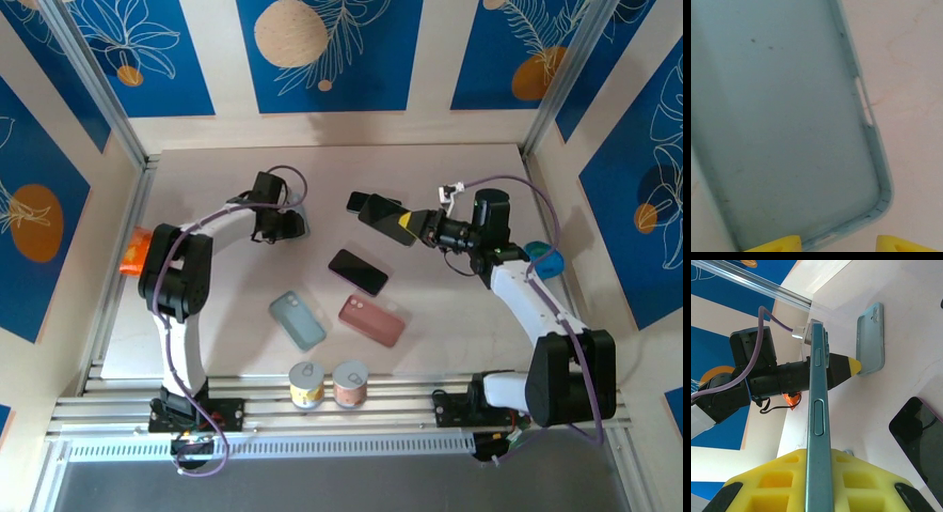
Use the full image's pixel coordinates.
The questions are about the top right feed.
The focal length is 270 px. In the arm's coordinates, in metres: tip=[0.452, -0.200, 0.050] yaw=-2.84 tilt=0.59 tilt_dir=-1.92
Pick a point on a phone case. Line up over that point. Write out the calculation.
Phone case: pixel (766, 103)
Going straight down, the gripper lands at: (815, 228)
Gap right in the picture ≈ -0.021 m
Gap up in the picture ≈ 0.054 m
Picture right, in the arm's axes = (cos(yaw), sin(yaw)) = (cos(-2.84), sin(-2.84)) = (-0.955, -0.297)
Picture up, in the arm's axes = (-sin(yaw), cos(yaw)) = (0.297, -0.955)
Move = gap right × picture right + gap up × picture up = -0.021 × (-0.955, -0.297) + 0.054 × (0.297, -0.955) = (0.036, -0.045) m
Target = tip + move = (0.452, -0.200) + (0.036, -0.045) = (0.488, -0.245) m
Length of the move = √(0.036² + (-0.045)²) = 0.058 m
Lined up already (within 0.02 m)? 0.058 ≥ 0.02, so no
